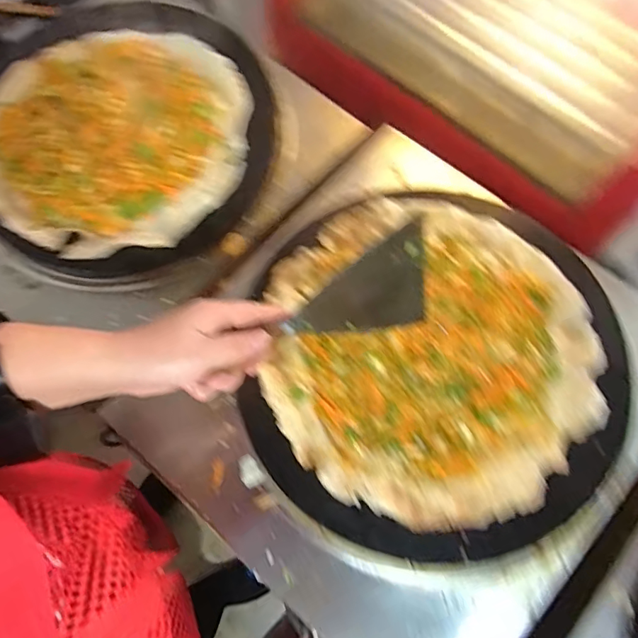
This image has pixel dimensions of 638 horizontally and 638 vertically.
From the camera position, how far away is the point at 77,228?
1.776ft

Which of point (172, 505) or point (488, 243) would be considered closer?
point (488, 243)

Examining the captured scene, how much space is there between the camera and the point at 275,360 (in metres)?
0.48

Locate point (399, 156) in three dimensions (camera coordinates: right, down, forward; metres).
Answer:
(0.095, -0.193, 0.605)

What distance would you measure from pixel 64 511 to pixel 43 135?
1.527 ft

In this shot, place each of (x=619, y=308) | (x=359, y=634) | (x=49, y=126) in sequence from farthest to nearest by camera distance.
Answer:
(x=49, y=126) > (x=619, y=308) > (x=359, y=634)

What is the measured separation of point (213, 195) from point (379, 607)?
46.7 centimetres

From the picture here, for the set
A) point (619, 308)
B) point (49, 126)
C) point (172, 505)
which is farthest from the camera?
point (172, 505)

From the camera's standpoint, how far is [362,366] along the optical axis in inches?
19.04

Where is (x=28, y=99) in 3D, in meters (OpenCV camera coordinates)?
(-0.357, -0.268, 0.596)

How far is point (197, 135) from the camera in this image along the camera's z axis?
59.1 cm

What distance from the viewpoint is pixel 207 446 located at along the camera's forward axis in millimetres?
634

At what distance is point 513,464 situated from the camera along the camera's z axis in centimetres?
45.0

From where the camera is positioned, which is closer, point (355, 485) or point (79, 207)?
point (355, 485)

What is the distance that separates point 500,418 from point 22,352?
411 millimetres

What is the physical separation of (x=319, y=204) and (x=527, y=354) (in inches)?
10.95

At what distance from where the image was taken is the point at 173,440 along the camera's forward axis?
63.1 cm

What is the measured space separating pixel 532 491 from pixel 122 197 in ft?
1.72

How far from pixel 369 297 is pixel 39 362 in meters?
0.26

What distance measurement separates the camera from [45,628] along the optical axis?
232 mm

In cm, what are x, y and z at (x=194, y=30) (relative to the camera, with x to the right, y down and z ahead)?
(-16.0, -36.5, 63.8)

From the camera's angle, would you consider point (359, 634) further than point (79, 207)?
No

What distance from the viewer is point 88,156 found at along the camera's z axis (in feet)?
1.88
